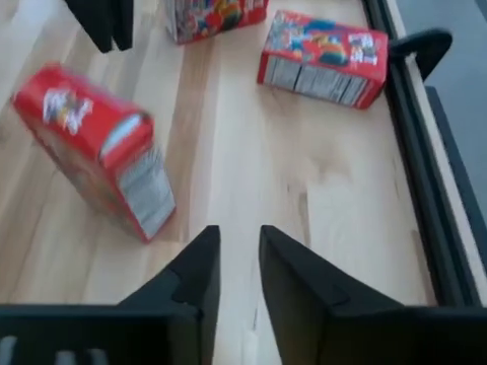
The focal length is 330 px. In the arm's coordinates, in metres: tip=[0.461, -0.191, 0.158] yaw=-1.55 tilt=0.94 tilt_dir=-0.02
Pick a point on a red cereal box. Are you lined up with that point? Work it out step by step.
Red cereal box: pixel (198, 18)
Where the gripper would land if lowered vertically: (213, 327)
Gap right in the picture ≈ -0.020 m
Gap up in the picture ≈ 0.312 m
Picture right, in the arm's axes = (cos(yaw), sin(yaw)) = (cos(-1.55), sin(-1.55)) = (0.021, -1.000)
Picture up, in the arm's axes = (-sin(yaw), cos(yaw)) = (1.000, 0.021)
Move = gap right × picture right + gap up × picture up = -0.020 × (0.021, -1.000) + 0.312 × (1.000, 0.021) = (0.312, 0.027) m
Target = tip + move = (0.461, -0.191) + (0.312, 0.027) = (0.773, -0.164) m
Distance to move = √(0.312² + 0.027²) = 0.313 m
Lined up (within 0.02 m)? 0.313 ≥ 0.02, so no
